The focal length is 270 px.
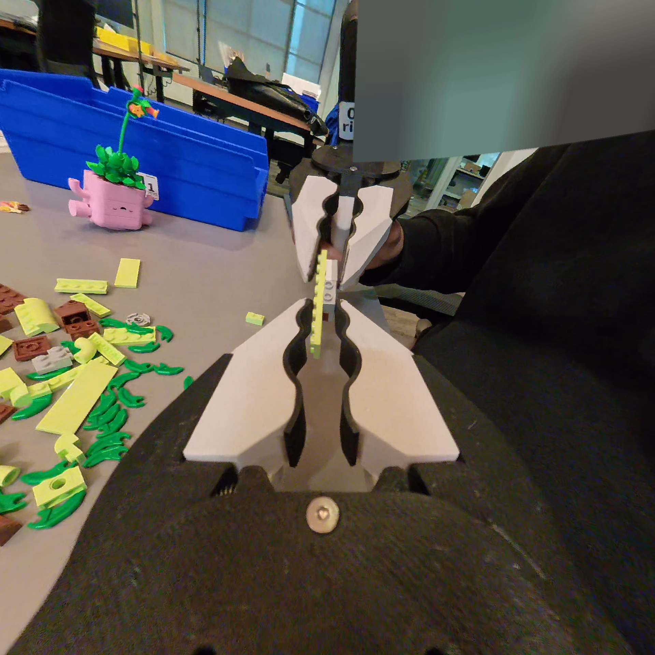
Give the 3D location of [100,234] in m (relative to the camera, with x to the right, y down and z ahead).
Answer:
(-0.248, -0.102, 0.300)

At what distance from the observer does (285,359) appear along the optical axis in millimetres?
93

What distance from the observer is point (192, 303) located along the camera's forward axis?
0.26 meters

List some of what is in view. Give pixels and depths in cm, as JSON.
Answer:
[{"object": "blue bin", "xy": [177, 148], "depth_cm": 33.0}, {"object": "small lego assembly", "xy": [320, 301], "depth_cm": 14.0}, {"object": "pink pot model", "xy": [111, 202], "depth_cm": 28.9}]

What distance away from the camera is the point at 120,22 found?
11.820 feet

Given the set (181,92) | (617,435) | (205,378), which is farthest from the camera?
(181,92)

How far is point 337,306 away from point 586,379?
0.557 feet

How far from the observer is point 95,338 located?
0.20 m

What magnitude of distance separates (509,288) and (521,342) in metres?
0.05

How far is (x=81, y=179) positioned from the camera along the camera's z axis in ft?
1.13

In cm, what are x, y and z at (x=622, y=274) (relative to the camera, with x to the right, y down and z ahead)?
(17.8, -3.2, 16.6)

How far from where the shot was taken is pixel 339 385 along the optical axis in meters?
0.24

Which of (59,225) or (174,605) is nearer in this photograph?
(174,605)

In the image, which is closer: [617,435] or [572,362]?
[617,435]

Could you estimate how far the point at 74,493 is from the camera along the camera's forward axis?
0.13 m

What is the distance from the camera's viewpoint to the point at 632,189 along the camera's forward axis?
173 mm

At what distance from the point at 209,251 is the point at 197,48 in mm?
6926
